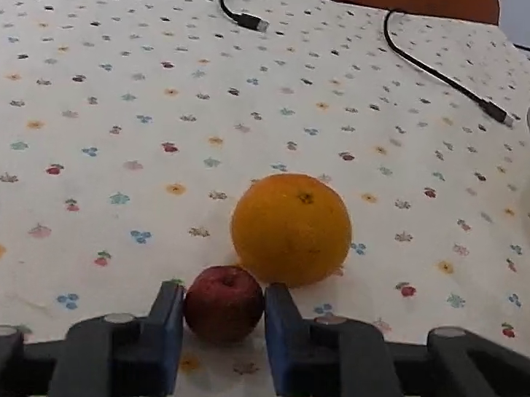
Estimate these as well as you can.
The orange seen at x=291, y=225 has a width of four centimetres.
